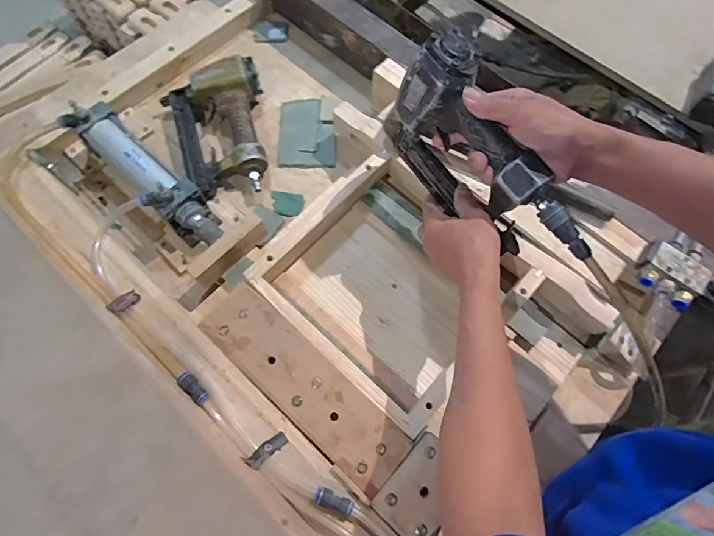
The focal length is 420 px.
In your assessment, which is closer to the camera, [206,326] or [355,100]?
[206,326]

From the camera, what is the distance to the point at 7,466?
37.0cm

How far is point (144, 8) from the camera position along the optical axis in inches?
48.47

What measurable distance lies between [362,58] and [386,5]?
0.167 meters

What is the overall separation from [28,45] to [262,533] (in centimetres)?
171.4

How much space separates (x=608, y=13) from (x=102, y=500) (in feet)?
2.949

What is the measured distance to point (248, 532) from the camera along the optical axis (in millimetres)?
365

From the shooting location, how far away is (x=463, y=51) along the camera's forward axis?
17.00 inches

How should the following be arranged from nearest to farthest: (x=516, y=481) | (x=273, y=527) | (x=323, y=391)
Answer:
(x=516, y=481), (x=273, y=527), (x=323, y=391)

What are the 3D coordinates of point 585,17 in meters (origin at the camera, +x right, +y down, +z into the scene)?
(0.351, -0.384, 0.645)

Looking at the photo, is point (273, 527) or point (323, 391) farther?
point (323, 391)

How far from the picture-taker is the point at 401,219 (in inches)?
24.30

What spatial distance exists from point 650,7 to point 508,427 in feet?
2.314

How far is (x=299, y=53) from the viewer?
0.757 metres

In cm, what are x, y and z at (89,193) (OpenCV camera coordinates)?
(-41.0, -11.4, 64.3)

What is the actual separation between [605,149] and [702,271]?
0.254m

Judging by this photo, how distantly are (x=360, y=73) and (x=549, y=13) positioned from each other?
1.004 feet

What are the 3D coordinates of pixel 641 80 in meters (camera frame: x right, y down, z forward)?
(0.412, -0.272, 0.608)

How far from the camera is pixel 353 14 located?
0.680 m

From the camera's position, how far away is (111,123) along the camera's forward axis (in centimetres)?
60.6

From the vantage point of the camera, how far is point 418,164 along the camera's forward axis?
1.793ft

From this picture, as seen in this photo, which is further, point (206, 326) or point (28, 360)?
point (206, 326)

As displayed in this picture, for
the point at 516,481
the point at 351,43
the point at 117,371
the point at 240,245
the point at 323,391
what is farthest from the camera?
the point at 351,43
